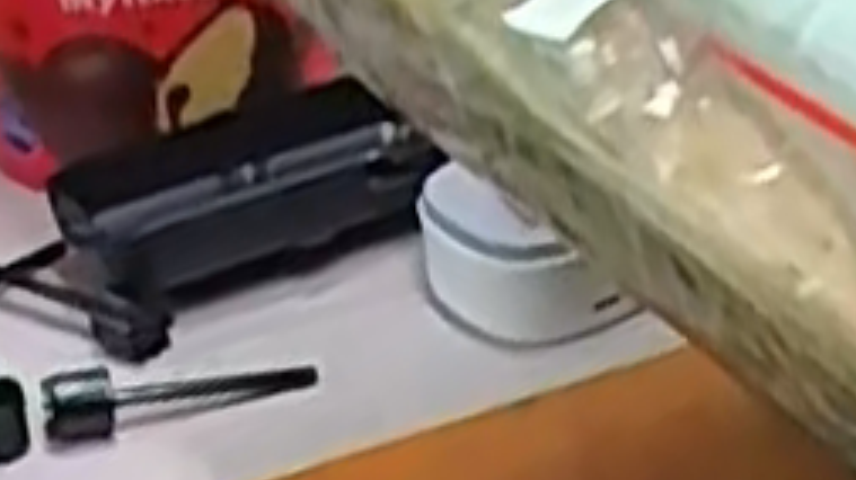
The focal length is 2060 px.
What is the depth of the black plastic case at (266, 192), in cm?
54.4
